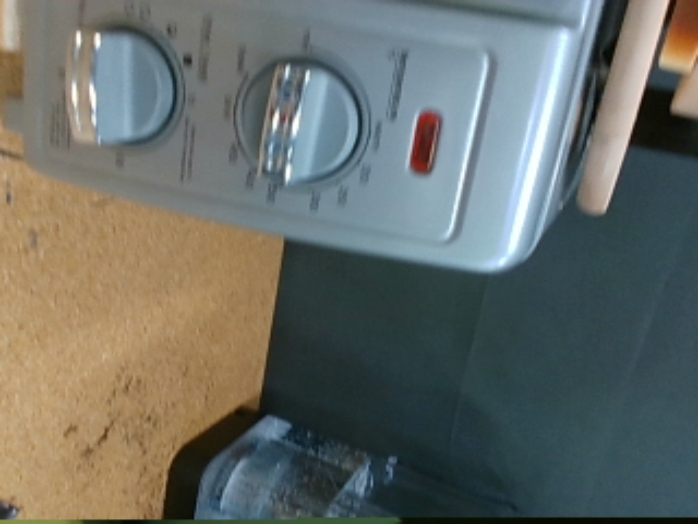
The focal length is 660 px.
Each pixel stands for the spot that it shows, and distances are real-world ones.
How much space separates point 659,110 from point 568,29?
0.13 m

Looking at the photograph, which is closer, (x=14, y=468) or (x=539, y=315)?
(x=14, y=468)

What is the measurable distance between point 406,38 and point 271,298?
1.503 feet

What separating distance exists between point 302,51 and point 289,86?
22mm

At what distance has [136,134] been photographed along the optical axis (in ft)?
0.71

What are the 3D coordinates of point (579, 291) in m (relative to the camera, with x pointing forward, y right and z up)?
(0.519, 0.170, -0.025)

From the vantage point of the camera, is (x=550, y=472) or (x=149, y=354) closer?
(x=149, y=354)

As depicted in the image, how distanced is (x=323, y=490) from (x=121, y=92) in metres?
0.43

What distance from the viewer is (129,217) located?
16.32 inches

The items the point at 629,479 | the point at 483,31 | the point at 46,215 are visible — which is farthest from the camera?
the point at 629,479

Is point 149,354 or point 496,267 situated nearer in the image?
point 496,267

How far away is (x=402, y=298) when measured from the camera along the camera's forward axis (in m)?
0.59

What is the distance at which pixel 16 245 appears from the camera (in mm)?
342

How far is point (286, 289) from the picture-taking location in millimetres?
635

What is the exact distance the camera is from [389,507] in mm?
612

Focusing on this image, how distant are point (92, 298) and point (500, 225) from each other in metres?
0.29

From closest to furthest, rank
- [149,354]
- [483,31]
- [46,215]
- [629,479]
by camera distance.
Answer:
[483,31], [46,215], [149,354], [629,479]

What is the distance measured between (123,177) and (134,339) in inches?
9.89

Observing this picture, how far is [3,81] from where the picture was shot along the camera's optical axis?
30.9 cm

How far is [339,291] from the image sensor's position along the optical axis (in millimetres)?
611

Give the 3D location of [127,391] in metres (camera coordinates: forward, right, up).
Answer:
(0.464, -0.160, -0.092)

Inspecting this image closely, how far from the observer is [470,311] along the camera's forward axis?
56.1 centimetres

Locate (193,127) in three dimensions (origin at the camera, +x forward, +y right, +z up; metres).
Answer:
(0.216, -0.054, 0.042)
